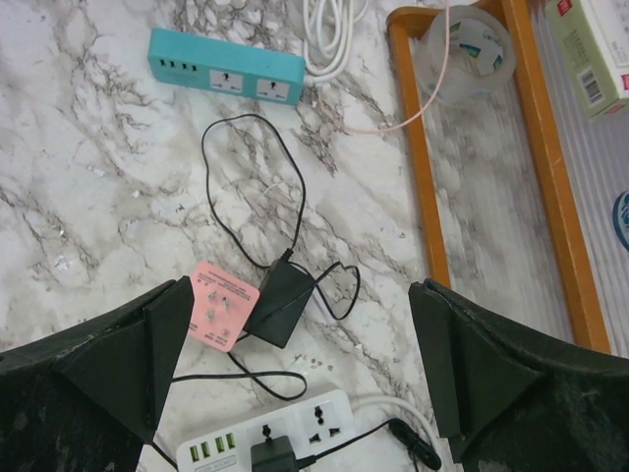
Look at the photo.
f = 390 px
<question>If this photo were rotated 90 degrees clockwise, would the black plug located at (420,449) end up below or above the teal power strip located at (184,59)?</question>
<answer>Below</answer>
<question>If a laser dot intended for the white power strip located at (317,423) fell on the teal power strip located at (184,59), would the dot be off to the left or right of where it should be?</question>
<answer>Left</answer>
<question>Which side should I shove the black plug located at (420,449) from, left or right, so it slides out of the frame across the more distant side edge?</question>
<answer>Right</answer>
